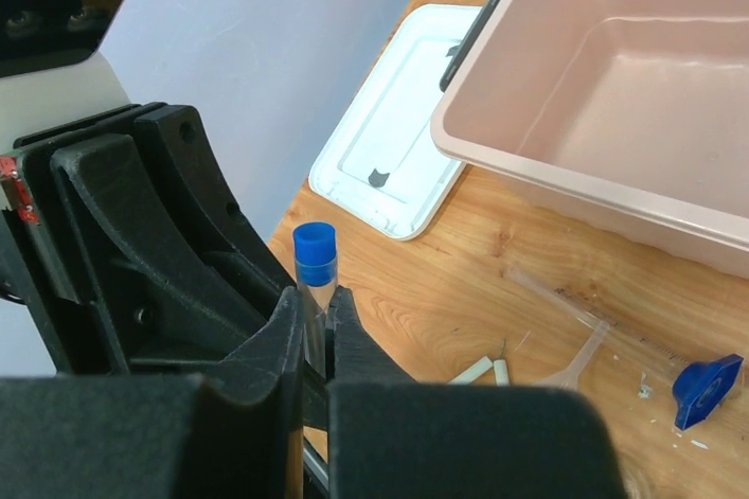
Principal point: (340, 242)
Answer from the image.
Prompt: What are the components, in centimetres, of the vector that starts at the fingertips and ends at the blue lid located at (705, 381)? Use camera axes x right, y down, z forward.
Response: (22.3, 6.4, 11.9)

